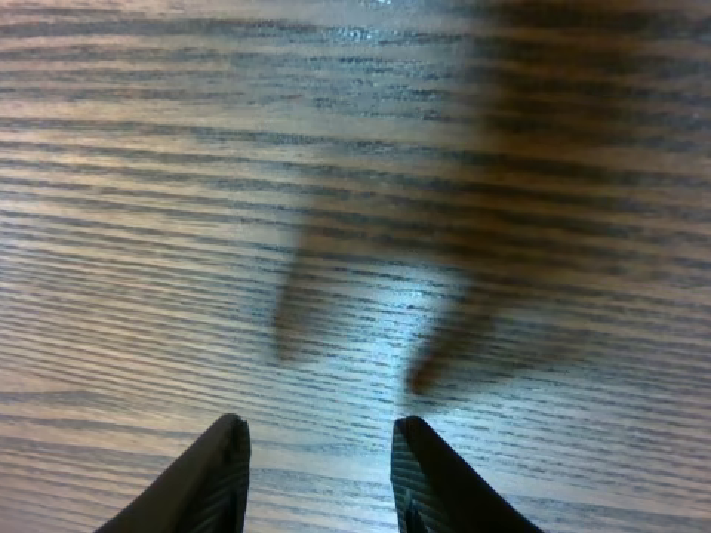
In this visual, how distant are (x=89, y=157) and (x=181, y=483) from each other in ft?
0.20

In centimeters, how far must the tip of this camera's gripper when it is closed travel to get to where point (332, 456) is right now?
2.7

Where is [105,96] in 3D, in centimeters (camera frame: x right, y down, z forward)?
(-4.3, -3.0, 8.0)

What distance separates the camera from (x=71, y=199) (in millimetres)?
93

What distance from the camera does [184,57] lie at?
0.07 m

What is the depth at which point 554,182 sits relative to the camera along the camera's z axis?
0.07 m

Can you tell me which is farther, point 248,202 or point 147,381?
point 147,381

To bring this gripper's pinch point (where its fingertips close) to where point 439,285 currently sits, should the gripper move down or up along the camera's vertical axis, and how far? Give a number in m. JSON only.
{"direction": "up", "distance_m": 0.031}

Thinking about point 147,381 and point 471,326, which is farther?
point 147,381

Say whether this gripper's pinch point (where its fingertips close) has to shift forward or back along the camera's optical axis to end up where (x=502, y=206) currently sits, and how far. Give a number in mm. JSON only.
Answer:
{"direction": "back", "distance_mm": 18}

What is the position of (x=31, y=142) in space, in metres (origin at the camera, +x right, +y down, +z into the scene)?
(-0.063, -0.024, 0.088)

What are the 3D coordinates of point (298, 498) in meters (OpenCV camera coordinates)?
(-0.016, 0.064, 0.131)

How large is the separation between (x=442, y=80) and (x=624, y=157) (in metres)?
0.03

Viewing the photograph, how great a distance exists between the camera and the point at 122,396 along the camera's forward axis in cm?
12.4

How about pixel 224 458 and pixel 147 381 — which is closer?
pixel 224 458

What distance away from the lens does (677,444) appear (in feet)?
0.31

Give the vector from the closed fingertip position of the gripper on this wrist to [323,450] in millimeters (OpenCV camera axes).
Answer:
(0, 11, 24)

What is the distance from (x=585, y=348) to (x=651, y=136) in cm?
3.8

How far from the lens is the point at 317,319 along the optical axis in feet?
0.32

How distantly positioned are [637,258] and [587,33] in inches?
1.37

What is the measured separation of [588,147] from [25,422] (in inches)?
6.64

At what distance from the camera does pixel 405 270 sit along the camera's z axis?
8.7cm

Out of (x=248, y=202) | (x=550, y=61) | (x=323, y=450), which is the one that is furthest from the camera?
(x=323, y=450)

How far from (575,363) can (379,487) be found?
0.06m

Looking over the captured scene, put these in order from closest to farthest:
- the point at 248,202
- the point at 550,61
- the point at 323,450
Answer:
the point at 550,61 < the point at 248,202 < the point at 323,450

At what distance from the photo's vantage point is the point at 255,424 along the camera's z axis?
0.12m

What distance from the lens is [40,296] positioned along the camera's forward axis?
4.36 inches
